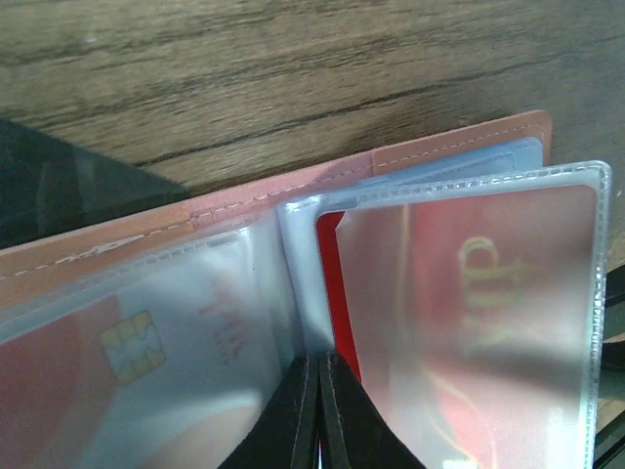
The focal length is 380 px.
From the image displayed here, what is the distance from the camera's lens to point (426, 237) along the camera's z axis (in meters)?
0.082

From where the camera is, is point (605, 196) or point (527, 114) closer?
point (605, 196)

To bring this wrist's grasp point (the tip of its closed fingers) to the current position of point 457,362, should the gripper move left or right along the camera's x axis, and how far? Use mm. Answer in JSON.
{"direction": "right", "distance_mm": 33}

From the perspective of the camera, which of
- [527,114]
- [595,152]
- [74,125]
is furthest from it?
[595,152]

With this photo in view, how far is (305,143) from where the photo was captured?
8.3cm

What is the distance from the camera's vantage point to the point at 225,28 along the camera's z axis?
71 mm

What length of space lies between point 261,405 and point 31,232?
0.057m

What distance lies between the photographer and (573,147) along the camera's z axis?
0.408ft

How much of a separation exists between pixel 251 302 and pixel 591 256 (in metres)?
0.068

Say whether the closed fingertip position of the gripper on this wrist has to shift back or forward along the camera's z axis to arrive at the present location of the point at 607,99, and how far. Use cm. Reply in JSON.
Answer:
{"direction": "forward", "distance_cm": 3.1}

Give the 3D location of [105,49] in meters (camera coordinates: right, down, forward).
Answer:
(-0.036, -0.032, 0.064)

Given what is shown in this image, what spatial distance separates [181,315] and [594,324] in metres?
0.083

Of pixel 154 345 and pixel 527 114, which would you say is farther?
pixel 527 114

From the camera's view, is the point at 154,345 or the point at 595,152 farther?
the point at 595,152

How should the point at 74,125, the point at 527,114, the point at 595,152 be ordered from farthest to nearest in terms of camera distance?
the point at 595,152
the point at 527,114
the point at 74,125

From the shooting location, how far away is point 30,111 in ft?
0.201

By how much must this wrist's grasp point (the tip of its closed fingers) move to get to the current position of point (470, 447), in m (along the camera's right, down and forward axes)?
(0.039, 0.020, 0.003)

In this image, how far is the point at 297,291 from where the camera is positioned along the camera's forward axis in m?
0.084

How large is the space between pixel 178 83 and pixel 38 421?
0.209ft

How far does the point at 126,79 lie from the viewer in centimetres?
6.6

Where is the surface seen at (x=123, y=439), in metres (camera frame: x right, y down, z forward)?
(-0.036, 0.038, 0.072)

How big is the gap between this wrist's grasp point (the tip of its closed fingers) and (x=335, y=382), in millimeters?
21

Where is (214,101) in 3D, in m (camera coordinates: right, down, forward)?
(-0.020, -0.026, 0.073)

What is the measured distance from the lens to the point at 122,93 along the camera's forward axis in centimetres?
6.6

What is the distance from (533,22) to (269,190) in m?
0.089

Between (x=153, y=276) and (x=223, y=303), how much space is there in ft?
0.047

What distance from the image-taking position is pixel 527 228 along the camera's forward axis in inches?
3.04
